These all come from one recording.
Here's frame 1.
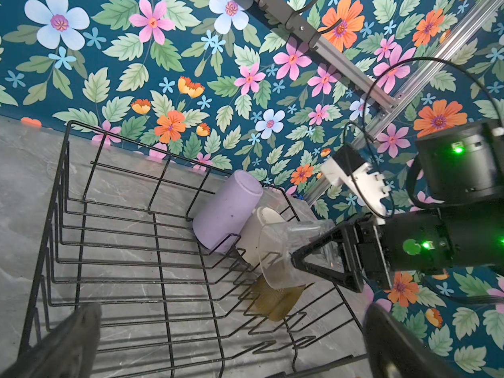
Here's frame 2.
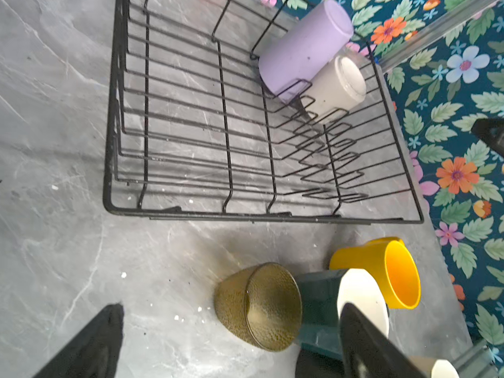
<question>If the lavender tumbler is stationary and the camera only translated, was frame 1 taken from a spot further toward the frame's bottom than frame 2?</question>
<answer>No</answer>
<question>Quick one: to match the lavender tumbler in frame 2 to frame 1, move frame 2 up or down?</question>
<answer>Down</answer>
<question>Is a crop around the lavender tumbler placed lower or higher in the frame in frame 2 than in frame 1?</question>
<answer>Higher</answer>
